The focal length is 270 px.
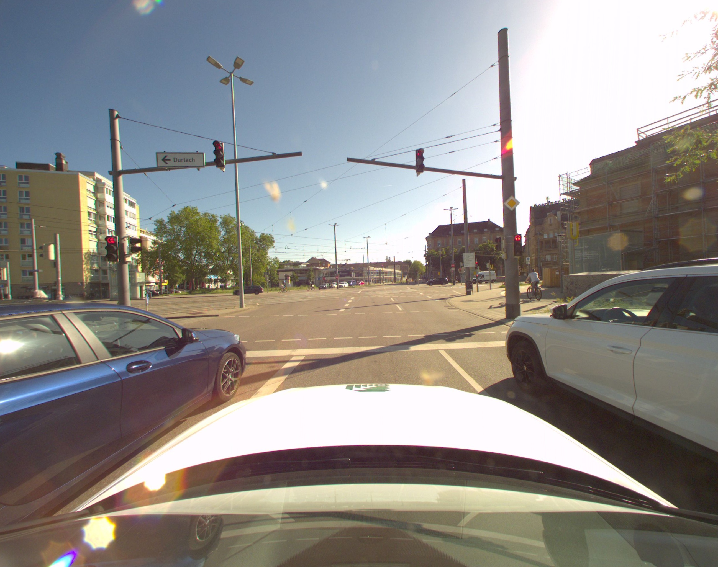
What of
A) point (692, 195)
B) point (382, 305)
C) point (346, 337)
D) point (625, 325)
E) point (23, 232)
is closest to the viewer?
point (625, 325)

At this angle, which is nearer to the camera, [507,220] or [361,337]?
[361,337]

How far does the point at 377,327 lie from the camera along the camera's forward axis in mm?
8998

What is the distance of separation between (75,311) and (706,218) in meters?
34.7

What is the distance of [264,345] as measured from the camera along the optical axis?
6696 mm

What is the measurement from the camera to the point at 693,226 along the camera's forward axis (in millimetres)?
21489

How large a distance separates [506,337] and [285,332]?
6.38 metres

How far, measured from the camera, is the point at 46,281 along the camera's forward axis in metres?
47.2

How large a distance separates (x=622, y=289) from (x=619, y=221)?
31515 millimetres

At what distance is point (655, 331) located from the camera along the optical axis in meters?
2.04

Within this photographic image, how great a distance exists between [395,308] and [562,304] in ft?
41.9

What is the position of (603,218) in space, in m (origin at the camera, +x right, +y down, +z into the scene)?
(24.07, -6.34, 26.97)

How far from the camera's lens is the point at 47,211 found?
47.2 meters

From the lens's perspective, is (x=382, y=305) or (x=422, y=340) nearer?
(x=422, y=340)

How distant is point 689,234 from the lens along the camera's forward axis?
21.0 meters

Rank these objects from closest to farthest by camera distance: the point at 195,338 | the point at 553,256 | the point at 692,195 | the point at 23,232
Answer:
the point at 195,338, the point at 692,195, the point at 23,232, the point at 553,256

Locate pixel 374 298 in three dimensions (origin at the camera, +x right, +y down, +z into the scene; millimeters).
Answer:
(963, 1394, 23645)

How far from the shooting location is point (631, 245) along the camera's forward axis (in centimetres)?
1932

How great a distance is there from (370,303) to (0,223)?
226 ft

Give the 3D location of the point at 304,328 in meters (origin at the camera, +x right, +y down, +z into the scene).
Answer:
(-2.00, 1.55, 9.08)

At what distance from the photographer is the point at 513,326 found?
151 inches

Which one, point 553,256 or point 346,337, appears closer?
point 346,337

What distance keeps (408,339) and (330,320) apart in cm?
466
